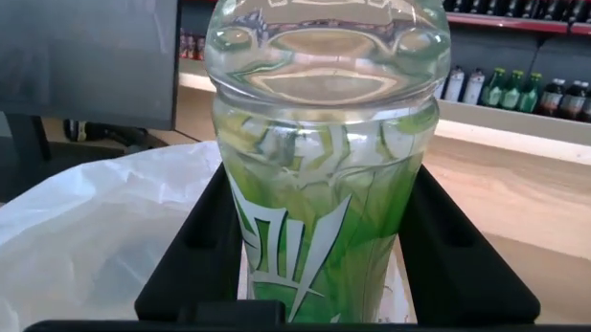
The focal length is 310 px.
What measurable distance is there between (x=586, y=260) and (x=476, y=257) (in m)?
0.50

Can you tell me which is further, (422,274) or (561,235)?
(561,235)

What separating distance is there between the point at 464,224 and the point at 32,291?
10.48 inches

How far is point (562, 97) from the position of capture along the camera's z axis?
134.5cm

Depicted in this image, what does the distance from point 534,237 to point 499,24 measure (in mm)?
1230

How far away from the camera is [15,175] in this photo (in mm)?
466

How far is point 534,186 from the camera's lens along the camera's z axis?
0.42 metres

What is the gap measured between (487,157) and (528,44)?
1429 mm

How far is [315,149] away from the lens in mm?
74

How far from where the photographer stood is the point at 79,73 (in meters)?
0.42

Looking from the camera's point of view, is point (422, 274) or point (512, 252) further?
point (512, 252)

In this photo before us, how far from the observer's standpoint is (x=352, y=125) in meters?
0.07

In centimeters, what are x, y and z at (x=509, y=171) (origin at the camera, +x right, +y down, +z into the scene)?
(28.7, 0.8, 42.4)

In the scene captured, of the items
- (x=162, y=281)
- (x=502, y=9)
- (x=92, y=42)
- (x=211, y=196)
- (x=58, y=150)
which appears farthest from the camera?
(x=502, y=9)

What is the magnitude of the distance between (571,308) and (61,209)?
0.49 m

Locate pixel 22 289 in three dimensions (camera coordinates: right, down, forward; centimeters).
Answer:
(-17.9, 8.1, 20.8)

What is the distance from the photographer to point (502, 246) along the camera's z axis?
1.441ft

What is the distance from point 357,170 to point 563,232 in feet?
1.65

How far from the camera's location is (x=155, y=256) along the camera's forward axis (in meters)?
0.29

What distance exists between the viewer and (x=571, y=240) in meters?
0.43

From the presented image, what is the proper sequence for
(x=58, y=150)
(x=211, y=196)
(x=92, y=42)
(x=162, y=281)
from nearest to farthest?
(x=162, y=281)
(x=211, y=196)
(x=92, y=42)
(x=58, y=150)

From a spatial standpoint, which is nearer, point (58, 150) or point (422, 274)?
point (422, 274)

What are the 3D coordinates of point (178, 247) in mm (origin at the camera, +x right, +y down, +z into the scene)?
(-30, 21, 80)
